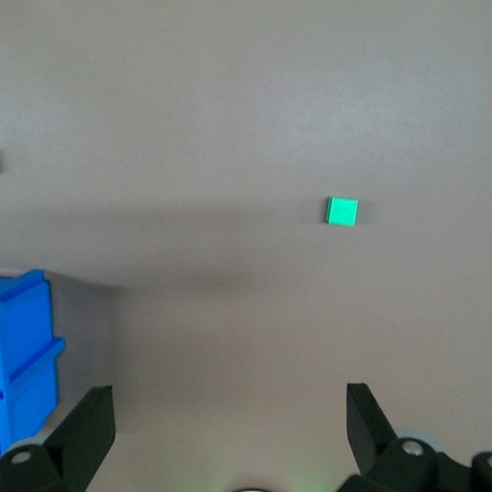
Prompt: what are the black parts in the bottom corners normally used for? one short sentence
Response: they're used for grabbing and holding things.

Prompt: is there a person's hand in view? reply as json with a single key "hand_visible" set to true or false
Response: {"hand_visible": false}

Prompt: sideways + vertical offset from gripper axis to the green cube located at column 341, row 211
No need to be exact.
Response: 0.13 meters right / 0.06 meters up

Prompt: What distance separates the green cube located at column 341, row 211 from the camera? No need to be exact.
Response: Around 0.55 meters

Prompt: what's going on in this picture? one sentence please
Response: a small green cube sits on a plain greyish surface, with part of a blue plastic object at the left edge and dark gripper fingers along the bottom.

